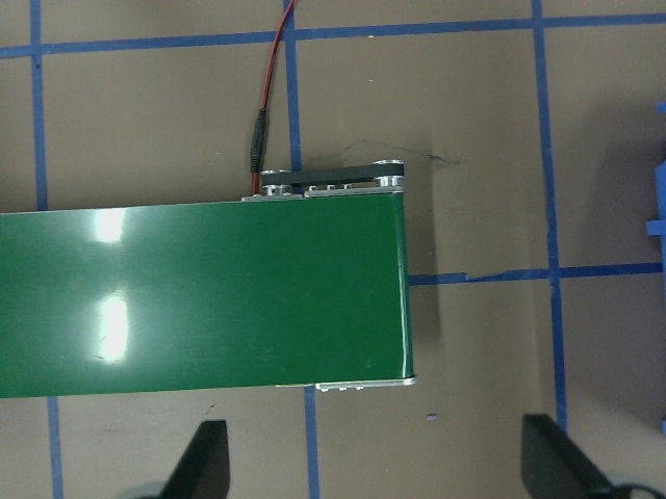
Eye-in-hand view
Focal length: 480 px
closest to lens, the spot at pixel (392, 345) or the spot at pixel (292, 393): spot at pixel (392, 345)
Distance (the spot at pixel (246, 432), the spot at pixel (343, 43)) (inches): 15.1
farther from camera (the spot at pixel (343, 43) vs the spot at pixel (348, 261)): spot at pixel (343, 43)
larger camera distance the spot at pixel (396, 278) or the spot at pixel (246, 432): spot at pixel (246, 432)
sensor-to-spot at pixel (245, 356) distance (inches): 15.2
